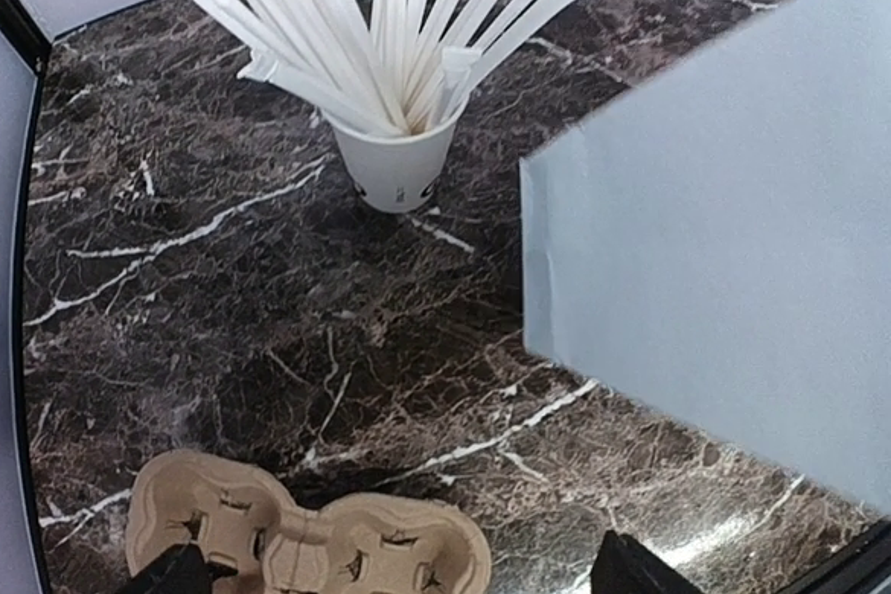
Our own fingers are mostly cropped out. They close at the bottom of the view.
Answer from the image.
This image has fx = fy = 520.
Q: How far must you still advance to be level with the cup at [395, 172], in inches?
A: 10.1 inches ahead.
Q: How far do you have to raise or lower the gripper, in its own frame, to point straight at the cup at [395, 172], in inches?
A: It's 1.1 inches up.
